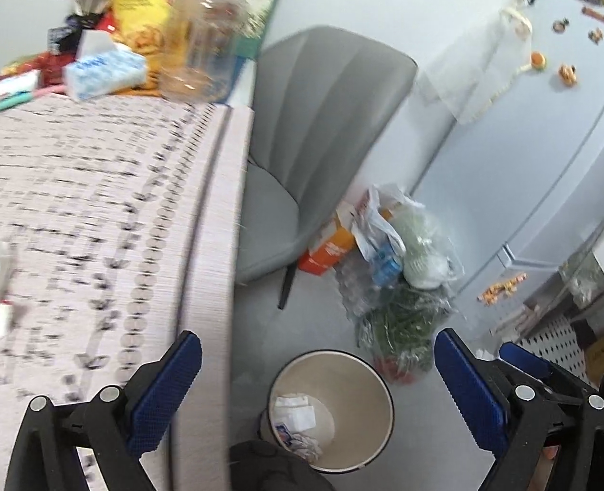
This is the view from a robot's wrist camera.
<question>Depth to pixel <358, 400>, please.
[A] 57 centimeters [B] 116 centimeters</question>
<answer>A</answer>
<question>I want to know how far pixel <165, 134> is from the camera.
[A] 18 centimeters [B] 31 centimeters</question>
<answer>B</answer>
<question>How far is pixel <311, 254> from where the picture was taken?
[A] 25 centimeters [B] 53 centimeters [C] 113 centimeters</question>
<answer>C</answer>
